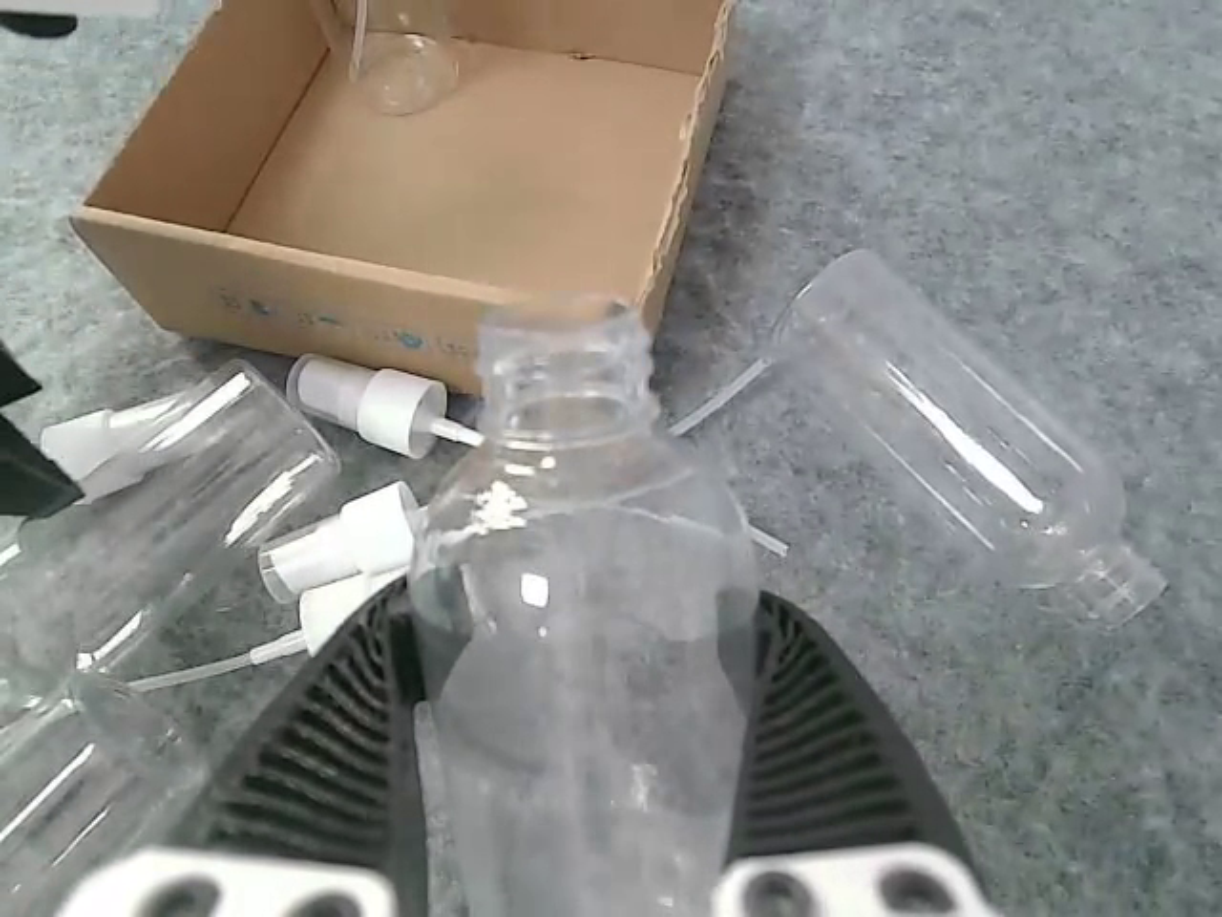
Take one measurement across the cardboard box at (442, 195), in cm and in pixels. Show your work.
Real size: about 17.0 cm
Opposite edges: (90, 195), (692, 195)
Size in pixels = 692 - 90 = 602 px
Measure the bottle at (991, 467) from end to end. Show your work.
Real size: about 13.6 cm
Opposite edges: (801, 292), (1144, 607)
Size in pixels = sqrt((1144 - 801)^2 + (607 - 292)^2) = 466 px
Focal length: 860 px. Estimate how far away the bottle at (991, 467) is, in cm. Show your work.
Depth = focal length * real size / size in pixels = 860 * 13.6 / 466 = 25.1 cm
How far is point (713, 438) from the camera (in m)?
0.261
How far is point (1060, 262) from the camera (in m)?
0.289
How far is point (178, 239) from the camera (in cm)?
22.7
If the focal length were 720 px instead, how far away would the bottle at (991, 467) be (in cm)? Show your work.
Depth = focal length * real size / size in pixels = 720 * 13.6 / 466 = 21.0 cm
